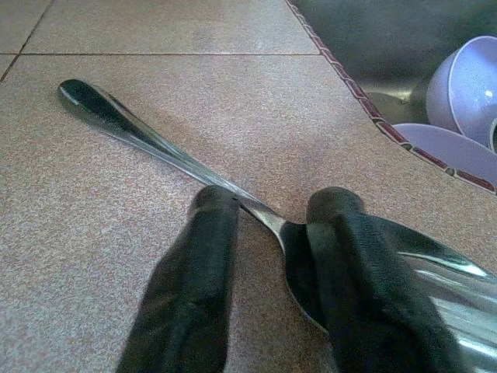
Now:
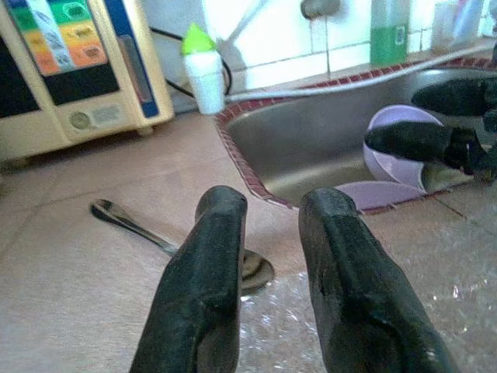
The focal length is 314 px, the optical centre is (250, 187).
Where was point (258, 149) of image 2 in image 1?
hidden
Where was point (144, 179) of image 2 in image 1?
[183, 59]
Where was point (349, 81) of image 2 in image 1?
out of view
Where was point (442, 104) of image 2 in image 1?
out of view
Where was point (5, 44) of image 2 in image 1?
out of view
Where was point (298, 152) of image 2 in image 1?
[349, 63]
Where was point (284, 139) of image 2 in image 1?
[340, 41]
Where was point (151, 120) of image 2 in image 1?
out of view
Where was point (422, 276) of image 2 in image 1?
out of view
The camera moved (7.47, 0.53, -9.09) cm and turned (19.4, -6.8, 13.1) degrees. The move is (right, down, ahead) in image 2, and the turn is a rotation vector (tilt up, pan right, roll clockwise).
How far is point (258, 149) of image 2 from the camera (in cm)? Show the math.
Match in image 1: hidden, so can't triangulate
Depth by eye ~ 49.2 cm
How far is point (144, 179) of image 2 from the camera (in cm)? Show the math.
Match in image 1: (183, 59)
Lens distortion: small
Corrected for the turn = (183, 59) rotated by (-19.4, 6.8, -13.1) degrees = (211, 185)
Disparity in x = 211 - 144 = 67 px
Pixels from centre = 211 - 250 = -39 px
Depth = (focal length * move right - pixels from centre * move ahead) / disparity = (314 * 7.47 - (-39) * (-9.09)) / 67 = (2345.58 - 354.51) / 67 = 1991.07 / 67 = 29.7 cm
